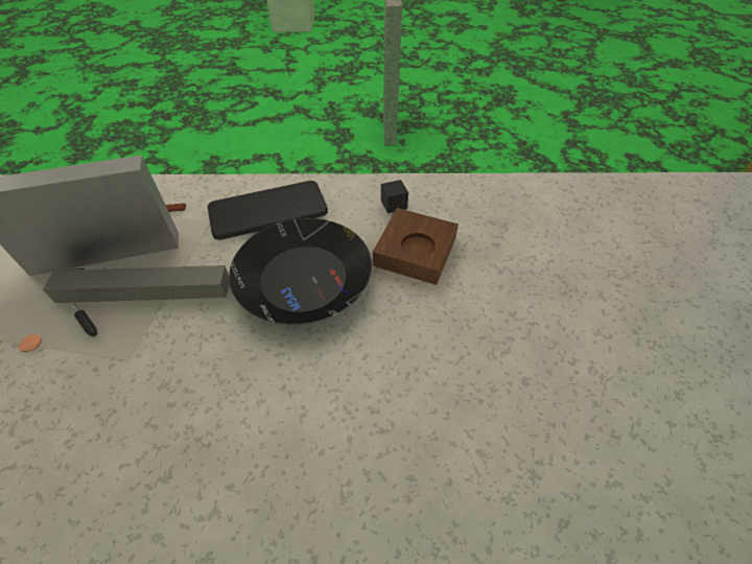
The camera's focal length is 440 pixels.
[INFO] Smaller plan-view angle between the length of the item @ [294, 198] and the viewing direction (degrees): 70
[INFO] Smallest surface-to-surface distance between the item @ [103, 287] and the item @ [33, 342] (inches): 1.6
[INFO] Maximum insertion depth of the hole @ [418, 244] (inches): 0.3
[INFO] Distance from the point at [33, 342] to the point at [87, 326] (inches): 2.2
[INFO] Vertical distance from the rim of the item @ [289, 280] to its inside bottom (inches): 0.8
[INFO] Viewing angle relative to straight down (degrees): 40
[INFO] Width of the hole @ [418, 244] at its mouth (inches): 1.6
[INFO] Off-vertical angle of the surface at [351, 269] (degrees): 57
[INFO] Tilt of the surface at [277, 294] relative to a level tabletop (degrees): 0
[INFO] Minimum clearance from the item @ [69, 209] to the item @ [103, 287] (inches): 0.9
